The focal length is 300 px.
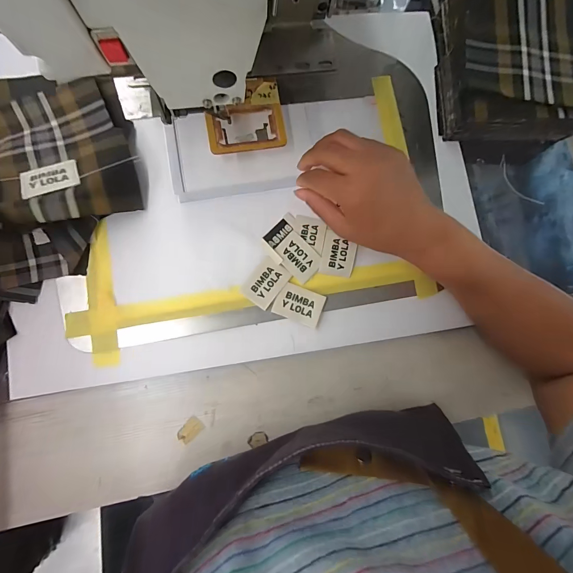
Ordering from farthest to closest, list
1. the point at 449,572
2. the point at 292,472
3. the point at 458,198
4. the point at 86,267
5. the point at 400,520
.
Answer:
the point at 458,198, the point at 86,267, the point at 292,472, the point at 400,520, the point at 449,572

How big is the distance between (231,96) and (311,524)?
319mm

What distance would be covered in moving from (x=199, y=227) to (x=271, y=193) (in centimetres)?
8.7

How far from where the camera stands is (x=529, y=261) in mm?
346

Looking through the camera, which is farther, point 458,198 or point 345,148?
point 458,198

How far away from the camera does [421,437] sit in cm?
25.0

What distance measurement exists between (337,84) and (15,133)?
1.149ft

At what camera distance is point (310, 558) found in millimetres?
188

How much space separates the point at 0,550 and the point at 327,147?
641 mm

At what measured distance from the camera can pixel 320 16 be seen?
0.306 meters

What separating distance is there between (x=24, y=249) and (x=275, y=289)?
0.818 feet

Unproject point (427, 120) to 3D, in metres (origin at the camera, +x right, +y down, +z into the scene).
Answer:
(0.170, -0.202, 0.348)

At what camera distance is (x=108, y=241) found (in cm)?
30.7

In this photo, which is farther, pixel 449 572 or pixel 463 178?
pixel 463 178

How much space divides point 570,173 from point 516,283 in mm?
210

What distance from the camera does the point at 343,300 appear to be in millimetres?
319

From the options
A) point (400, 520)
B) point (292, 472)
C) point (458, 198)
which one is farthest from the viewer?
point (458, 198)

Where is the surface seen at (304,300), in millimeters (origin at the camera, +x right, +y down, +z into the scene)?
(20, 13, 314)

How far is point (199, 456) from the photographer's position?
1.041 feet

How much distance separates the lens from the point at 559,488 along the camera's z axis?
0.624 feet

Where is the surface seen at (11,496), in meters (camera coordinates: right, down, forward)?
(-0.259, 0.197, 0.302)

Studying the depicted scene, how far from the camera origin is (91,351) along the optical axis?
0.987 feet

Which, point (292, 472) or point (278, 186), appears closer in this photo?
point (292, 472)
